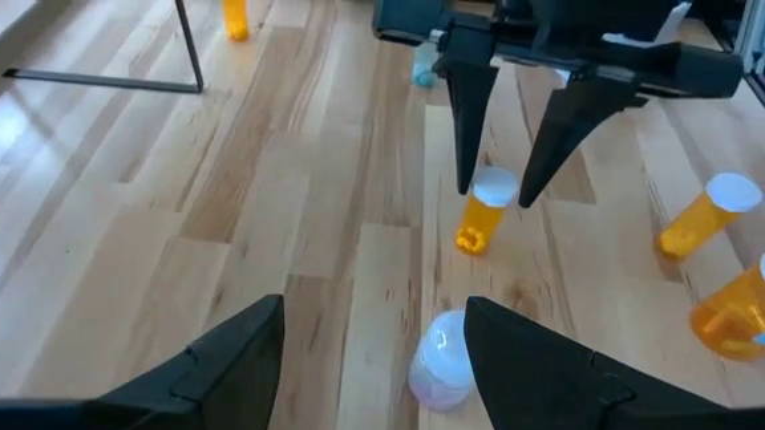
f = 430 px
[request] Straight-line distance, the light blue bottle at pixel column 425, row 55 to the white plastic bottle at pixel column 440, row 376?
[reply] around 30.6cm
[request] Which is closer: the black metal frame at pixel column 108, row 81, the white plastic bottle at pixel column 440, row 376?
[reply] the white plastic bottle
